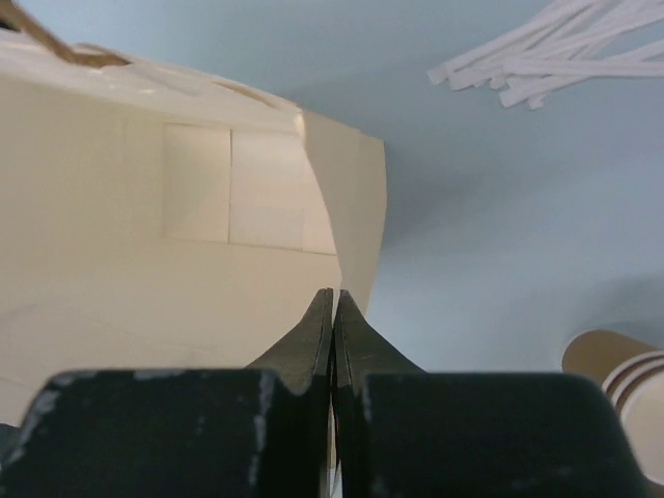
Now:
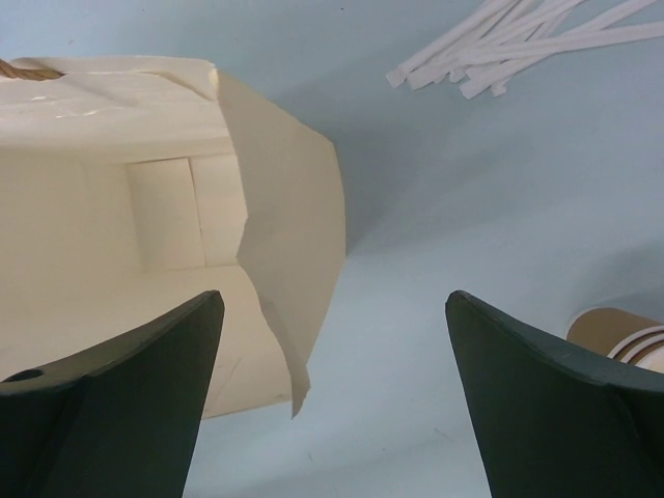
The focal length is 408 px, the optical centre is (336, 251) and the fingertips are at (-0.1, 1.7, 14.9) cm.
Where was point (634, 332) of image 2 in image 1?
[627, 359]
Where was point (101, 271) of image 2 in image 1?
[121, 227]
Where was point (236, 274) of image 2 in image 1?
[260, 256]
